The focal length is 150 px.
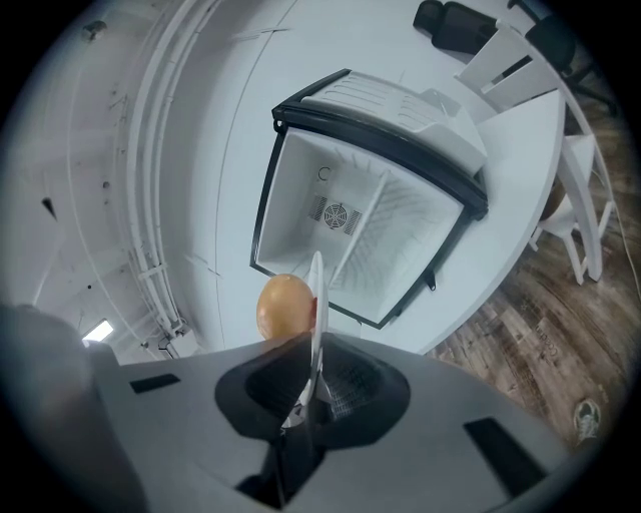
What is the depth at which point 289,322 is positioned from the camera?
0.143 meters

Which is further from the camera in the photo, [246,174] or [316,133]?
[246,174]

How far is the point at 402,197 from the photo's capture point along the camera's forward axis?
43.6cm

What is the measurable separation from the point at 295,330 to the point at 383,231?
46.6 centimetres

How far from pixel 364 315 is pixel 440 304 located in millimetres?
207

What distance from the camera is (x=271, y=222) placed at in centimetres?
41.0

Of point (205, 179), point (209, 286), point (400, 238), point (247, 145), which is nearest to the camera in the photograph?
point (400, 238)

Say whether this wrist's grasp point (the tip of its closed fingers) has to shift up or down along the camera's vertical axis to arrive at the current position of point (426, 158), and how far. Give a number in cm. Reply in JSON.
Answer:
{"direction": "up", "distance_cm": 22.6}

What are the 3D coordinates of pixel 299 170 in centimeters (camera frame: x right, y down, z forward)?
(-4.9, -25.1, 40.0)

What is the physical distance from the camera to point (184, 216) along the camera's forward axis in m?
1.367

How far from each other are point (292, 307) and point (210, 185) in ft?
4.967

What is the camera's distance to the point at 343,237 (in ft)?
1.803

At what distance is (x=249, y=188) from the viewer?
1045 millimetres

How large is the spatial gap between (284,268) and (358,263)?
278 mm

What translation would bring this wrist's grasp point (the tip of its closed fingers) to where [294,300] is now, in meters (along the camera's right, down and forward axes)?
(-0.015, -0.011, 0.040)

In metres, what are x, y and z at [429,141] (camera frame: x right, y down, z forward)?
(0.196, -0.203, 0.189)

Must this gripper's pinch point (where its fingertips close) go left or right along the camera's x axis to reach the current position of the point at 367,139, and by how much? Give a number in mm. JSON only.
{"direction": "right", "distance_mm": 96}

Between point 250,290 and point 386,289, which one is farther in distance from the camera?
point 250,290

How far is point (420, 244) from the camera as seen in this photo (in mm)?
353

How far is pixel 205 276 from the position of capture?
5.420 feet

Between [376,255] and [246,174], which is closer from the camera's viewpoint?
[376,255]

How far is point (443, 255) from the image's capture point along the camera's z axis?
287 mm

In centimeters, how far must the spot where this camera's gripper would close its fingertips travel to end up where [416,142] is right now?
32.0

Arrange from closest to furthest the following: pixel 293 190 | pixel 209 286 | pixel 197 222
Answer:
pixel 293 190 < pixel 197 222 < pixel 209 286

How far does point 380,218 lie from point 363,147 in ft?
0.919

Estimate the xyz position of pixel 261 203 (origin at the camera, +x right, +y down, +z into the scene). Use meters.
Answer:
(-0.139, -0.137, 0.358)

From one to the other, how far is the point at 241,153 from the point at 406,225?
3.916 feet
